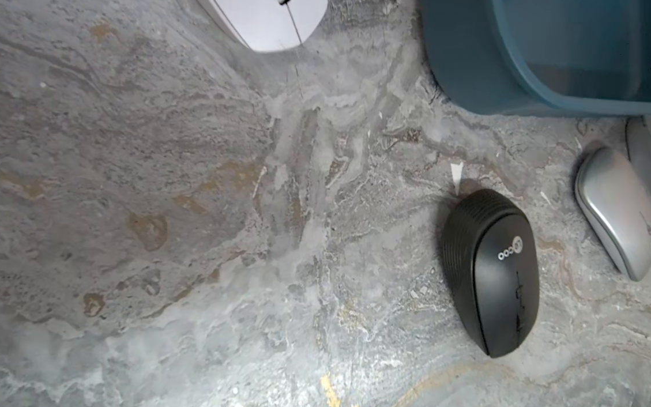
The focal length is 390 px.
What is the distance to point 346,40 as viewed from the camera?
0.20 meters

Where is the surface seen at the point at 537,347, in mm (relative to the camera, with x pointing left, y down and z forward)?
(-149, 95, 251)

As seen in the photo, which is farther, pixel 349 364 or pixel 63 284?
pixel 349 364

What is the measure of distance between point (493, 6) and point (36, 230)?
0.20 meters

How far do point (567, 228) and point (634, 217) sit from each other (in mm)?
52

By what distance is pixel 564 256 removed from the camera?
263 millimetres

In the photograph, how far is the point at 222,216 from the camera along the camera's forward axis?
0.585 ft

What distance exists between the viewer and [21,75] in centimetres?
15.6

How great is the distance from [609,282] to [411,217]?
7.78 inches

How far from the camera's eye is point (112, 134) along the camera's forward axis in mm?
165

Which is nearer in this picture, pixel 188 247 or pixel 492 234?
pixel 188 247

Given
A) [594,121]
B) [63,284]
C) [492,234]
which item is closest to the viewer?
[63,284]

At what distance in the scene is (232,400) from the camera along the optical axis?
177 millimetres

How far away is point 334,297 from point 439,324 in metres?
0.07

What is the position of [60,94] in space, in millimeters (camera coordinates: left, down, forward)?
(97, -37, 160)

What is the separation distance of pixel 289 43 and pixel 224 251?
9.1 centimetres

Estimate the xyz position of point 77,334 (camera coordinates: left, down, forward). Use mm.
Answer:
(93, 47, 158)

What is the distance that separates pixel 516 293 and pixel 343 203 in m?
0.11

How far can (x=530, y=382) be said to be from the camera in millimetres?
247

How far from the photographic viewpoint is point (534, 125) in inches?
9.99

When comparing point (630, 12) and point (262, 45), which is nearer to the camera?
point (262, 45)

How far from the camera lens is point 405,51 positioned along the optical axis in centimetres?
21.7

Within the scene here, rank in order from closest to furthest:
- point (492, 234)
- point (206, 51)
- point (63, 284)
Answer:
point (63, 284), point (206, 51), point (492, 234)
